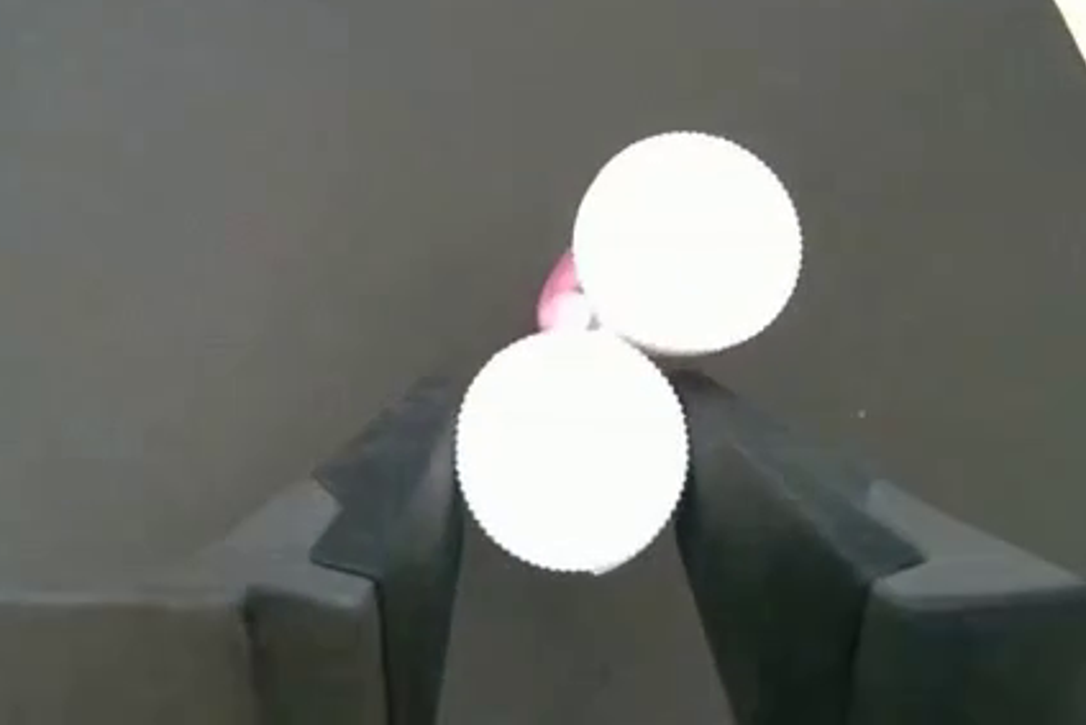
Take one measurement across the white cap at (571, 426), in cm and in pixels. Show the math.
Real size ≈ 2.6 cm
Edge pixels: (571, 329), (571, 570)
Size in the image = 570 - 329 = 241 px
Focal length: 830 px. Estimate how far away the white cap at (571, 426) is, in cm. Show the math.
Distance = focal length * real size / size in the image = 830 * 2.6 / 241 = 9.0 cm
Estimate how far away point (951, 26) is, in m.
0.177
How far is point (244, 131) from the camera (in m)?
0.160
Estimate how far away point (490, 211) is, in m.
0.160
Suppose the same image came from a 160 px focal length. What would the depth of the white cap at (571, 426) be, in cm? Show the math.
Distance = focal length * real size / size in the image = 160 * 2.6 / 241 = 1.7 cm
